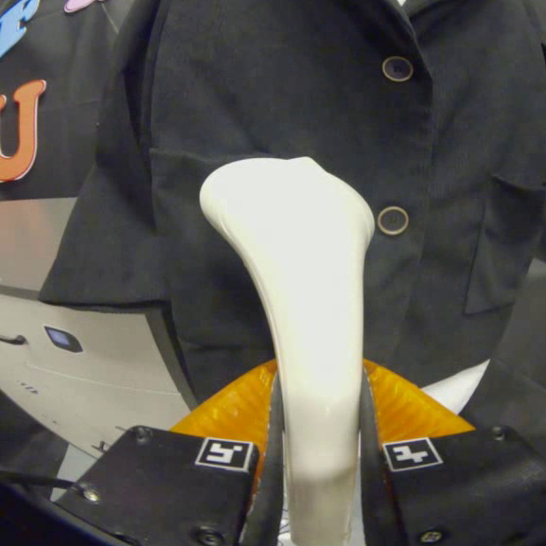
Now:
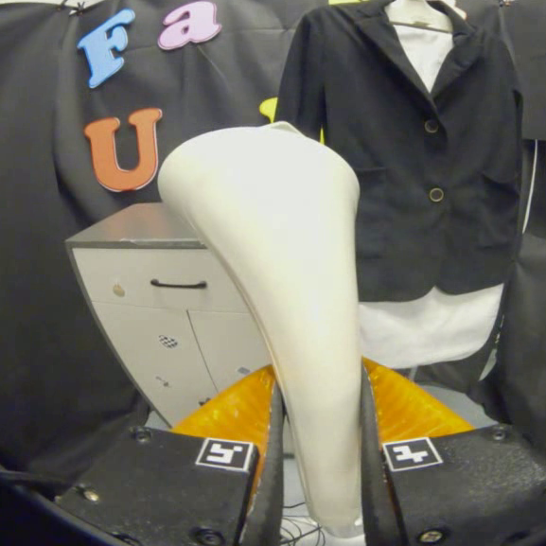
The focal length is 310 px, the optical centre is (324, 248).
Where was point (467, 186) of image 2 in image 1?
[465, 201]
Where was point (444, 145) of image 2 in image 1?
[424, 112]
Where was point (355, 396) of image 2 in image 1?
on the gripper
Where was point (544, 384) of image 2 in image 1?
[507, 419]
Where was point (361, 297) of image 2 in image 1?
hidden
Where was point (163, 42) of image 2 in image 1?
[69, 4]
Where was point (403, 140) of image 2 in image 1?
[326, 90]
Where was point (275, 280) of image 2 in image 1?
moved
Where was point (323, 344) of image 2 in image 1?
moved
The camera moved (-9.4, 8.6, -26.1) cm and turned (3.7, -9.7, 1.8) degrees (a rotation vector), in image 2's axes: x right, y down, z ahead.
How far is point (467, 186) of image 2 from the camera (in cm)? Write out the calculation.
Same point in image 1: (465, 201)
Lens distortion: too large to triangulate
Estimated depth ≈ 46.6 cm
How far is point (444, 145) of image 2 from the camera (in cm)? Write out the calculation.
Same point in image 1: (424, 112)
Lens distortion: too large to triangulate
Estimated depth ≈ 43.9 cm
